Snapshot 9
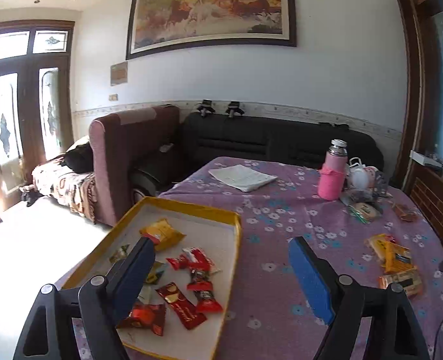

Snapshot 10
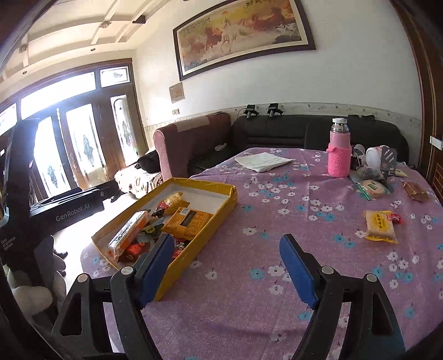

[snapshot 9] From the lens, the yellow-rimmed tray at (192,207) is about 44 cm away.
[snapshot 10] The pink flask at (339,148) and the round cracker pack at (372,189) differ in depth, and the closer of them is the round cracker pack.
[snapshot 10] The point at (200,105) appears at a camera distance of 218 cm.
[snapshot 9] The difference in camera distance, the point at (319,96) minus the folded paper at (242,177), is 85 cm.
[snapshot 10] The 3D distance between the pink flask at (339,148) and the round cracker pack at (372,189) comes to 16 cm.
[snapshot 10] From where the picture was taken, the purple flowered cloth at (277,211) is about 38 cm away.
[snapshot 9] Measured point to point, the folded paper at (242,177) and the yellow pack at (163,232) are 40 cm apart.
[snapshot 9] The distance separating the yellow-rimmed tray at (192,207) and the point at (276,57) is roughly 170 cm.
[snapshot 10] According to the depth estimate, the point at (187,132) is 150 cm from the camera.
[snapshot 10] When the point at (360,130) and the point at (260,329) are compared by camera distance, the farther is the point at (360,130).
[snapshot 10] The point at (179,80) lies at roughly 215 cm from the camera.
